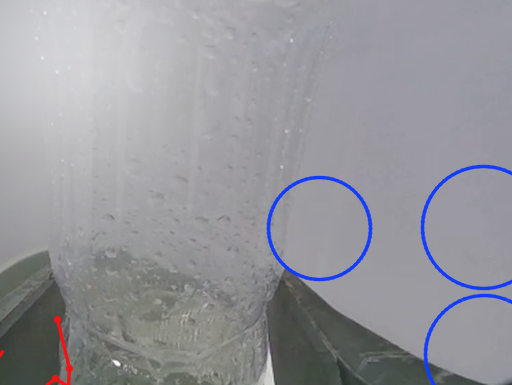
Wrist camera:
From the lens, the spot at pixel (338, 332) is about 3.8 inches away.
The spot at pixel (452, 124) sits 27.0 inches from the camera.
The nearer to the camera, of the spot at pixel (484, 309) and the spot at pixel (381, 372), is the spot at pixel (381, 372).
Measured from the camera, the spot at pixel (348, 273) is 32.6 inches away.
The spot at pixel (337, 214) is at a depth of 31.7 inches.
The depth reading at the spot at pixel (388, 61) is 27.5 inches.
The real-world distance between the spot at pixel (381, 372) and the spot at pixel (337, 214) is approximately 28.8 inches.
